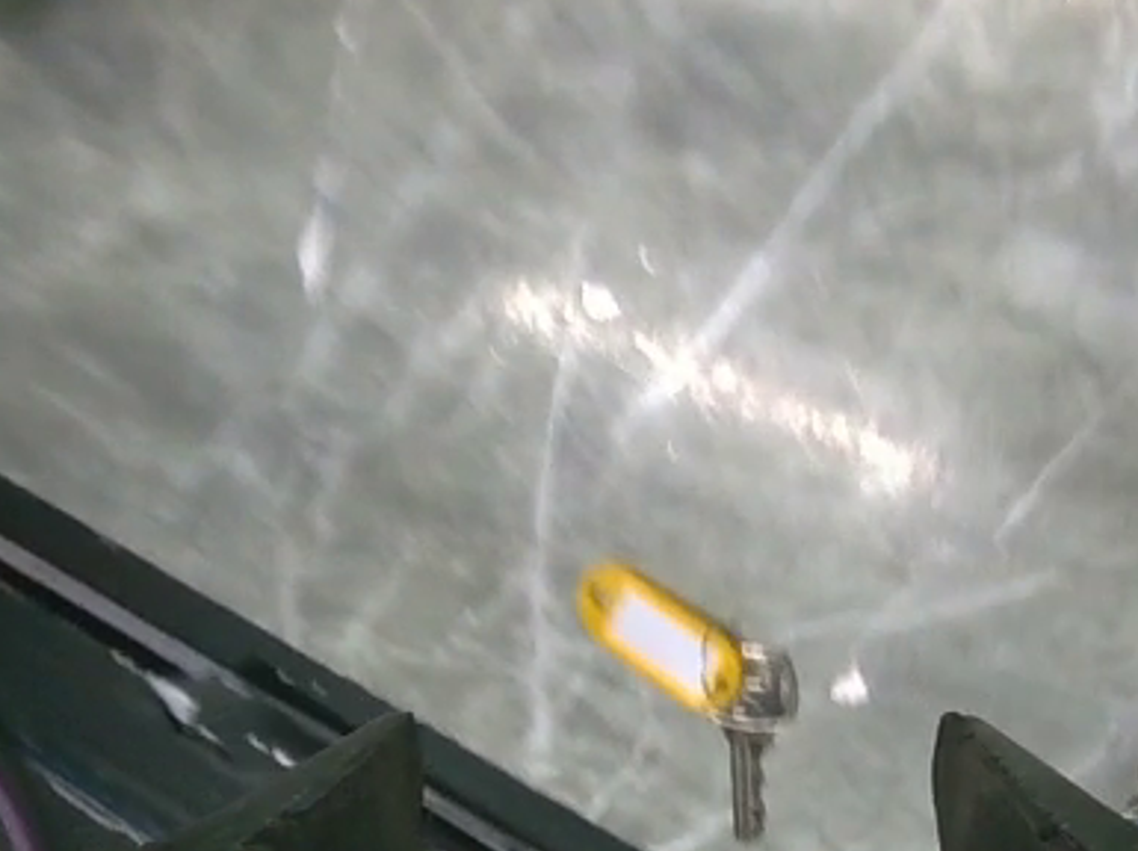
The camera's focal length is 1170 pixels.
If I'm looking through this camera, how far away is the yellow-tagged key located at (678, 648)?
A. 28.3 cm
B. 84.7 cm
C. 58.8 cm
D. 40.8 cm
A
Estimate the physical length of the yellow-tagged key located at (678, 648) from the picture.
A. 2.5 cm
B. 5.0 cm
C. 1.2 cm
B
